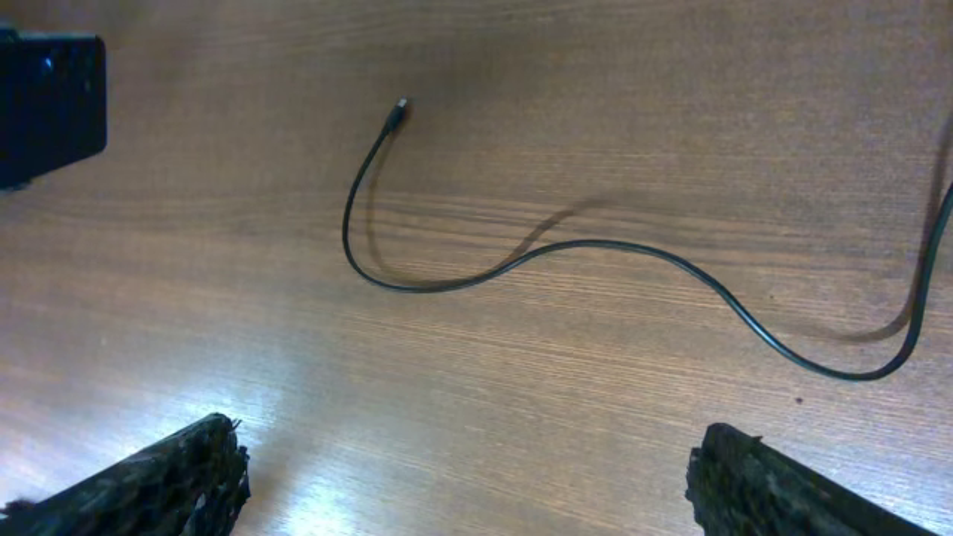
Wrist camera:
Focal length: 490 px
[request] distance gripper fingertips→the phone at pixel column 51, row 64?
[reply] approx 32.4 cm
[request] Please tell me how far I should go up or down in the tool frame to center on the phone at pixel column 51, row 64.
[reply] up 6.3 cm
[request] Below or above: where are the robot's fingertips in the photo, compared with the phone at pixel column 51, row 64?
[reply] below
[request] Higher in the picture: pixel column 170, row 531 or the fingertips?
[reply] the fingertips
